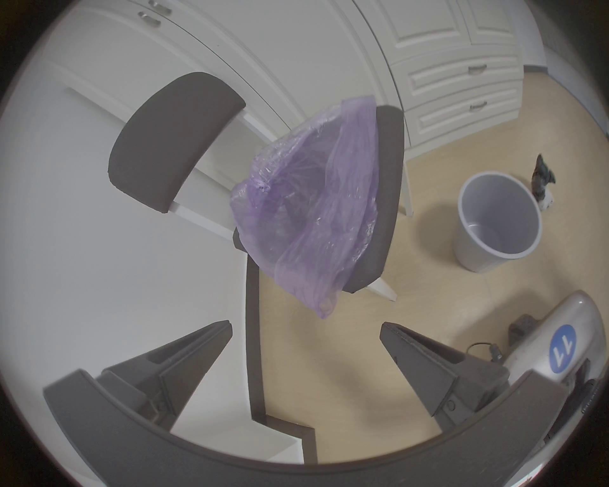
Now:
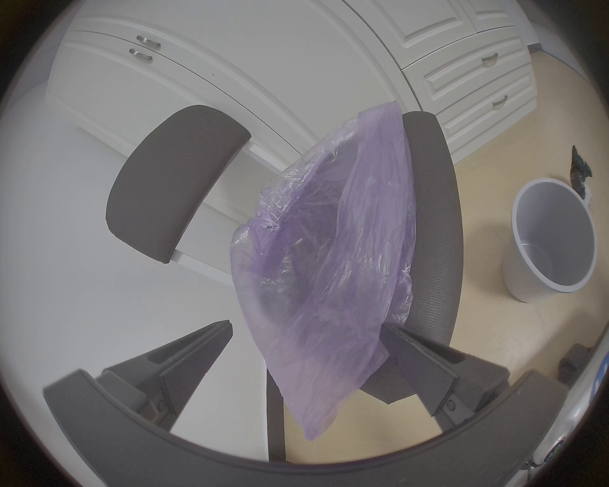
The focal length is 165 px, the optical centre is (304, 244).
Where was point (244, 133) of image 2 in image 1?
[240, 102]
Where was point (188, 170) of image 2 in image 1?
[190, 131]
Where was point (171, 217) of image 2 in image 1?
[173, 171]
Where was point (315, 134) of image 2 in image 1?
[303, 110]
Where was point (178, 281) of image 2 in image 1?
[161, 241]
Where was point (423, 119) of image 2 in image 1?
[391, 112]
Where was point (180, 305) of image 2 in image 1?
[163, 263]
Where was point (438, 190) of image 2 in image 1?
[388, 164]
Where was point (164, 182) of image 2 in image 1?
[168, 139]
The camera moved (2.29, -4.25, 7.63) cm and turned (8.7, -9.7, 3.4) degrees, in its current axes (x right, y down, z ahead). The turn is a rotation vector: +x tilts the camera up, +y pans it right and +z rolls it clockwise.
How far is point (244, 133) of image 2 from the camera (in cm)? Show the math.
Match in image 1: (240, 102)
Lens distortion: too large to triangulate
Depth by eye ≈ 36.6 cm
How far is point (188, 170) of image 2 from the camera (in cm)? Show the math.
Match in image 1: (190, 131)
Lens distortion: too large to triangulate
Depth by eye ≈ 28.9 cm
